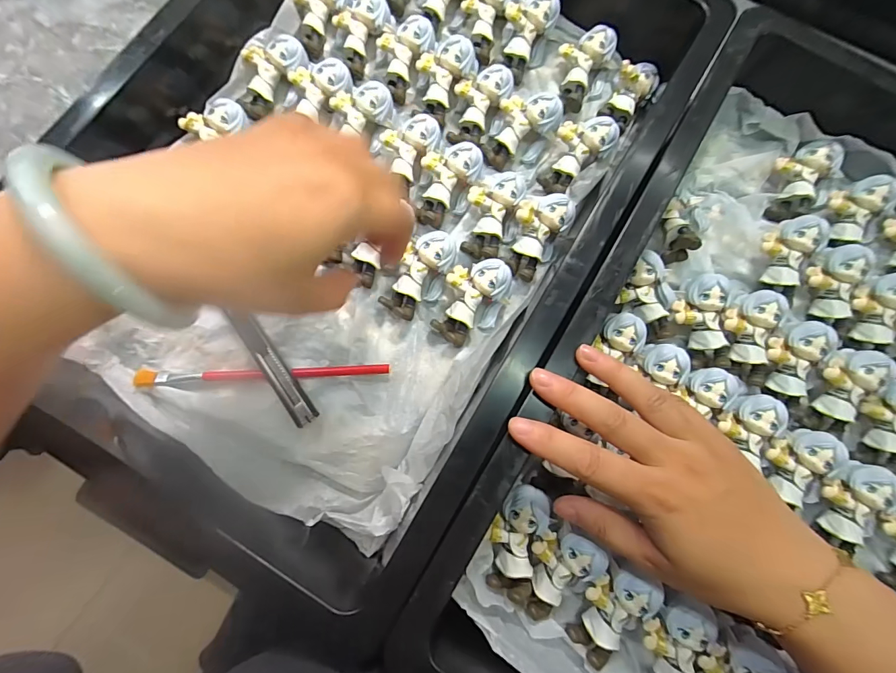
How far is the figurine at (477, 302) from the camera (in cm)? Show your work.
Edge pixels: (492, 258), (455, 347)
True span across the view ≈ 6.4 cm
Span in pixels = sqrt((492 - 455)^2 + (347 - 258)^2) = 96 px
Focal length ≈ 410 px
Depth = focal length * true span / span in pixels = 410 * 6.4 / 96 = 27.3 cm
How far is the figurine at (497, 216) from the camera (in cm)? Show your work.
Edge pixels: (513, 171), (474, 259)
True span across the view ≈ 6.6 cm
Span in pixels = sqrt((513 - 474)^2 + (259 - 171)^2) = 96 px
Depth = focal length * true span / span in pixels = 410 * 6.6 / 96 = 28.2 cm
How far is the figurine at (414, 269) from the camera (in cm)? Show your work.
Edge pixels: (445, 231), (396, 315)
True span across the view ≈ 6.5 cm
Span in pixels = sqrt((445 - 396)^2 + (315 - 231)^2) = 97 px
Depth = focal length * true span / span in pixels = 410 * 6.5 / 97 = 27.5 cm
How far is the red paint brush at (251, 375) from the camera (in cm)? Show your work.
Edge pixels: (133, 378), (389, 372)
True span across the view ≈ 17.0 cm
Span in pixels = sqrt((389 - 133)^2 + (378 - 372)^2) = 256 px
Depth = focal length * true span / span in pixels = 410 * 17.0 / 256 = 27.2 cm
